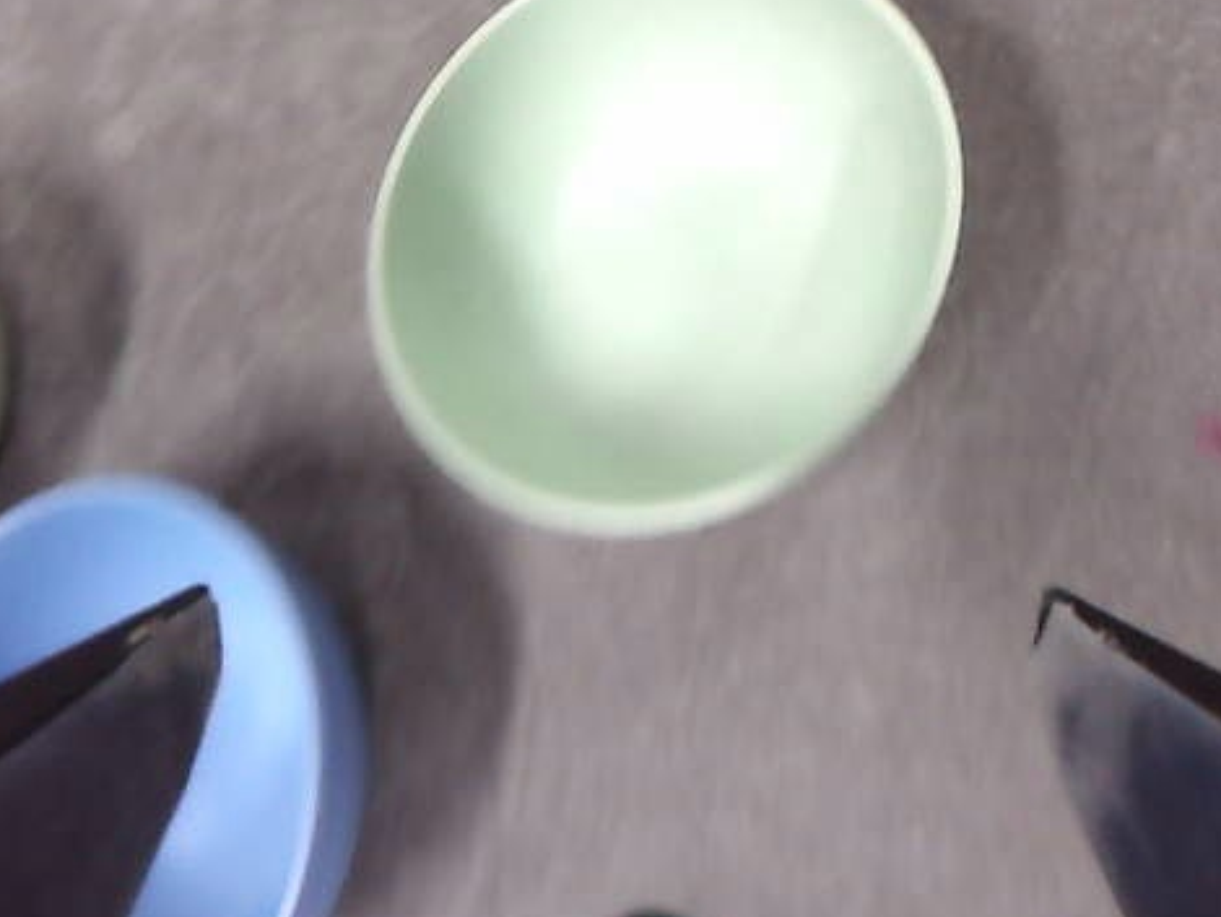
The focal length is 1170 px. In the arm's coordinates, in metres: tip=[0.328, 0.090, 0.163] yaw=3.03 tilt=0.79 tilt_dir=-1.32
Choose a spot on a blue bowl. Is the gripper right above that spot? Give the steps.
Blue bowl: pixel (255, 785)
Going straight down, the gripper lands at: (844, 724)
Error right in the image ≈ -0.156 m
Error up in the image ≈ -0.014 m
Image right, in the arm's axes = (cos(yaw), sin(yaw)) = (cos(3.03), sin(3.03)) = (-0.994, 0.111)
Image up, in the arm's axes = (-sin(yaw), cos(yaw)) = (-0.111, -0.994)
Move = error right × image right + error up × image up = -0.156 × (-0.994, 0.111) + (-0.014) × (-0.111, -0.994) = (0.157, -0.003) m
New position = tip + move = (0.328, 0.090) + (0.157, -0.003) = (0.485, 0.087) m
Length of the move = √(0.157² + (-0.003)²) = 0.157 m
Lined up (within 0.02 m)? 0.157 ≥ 0.02, so no
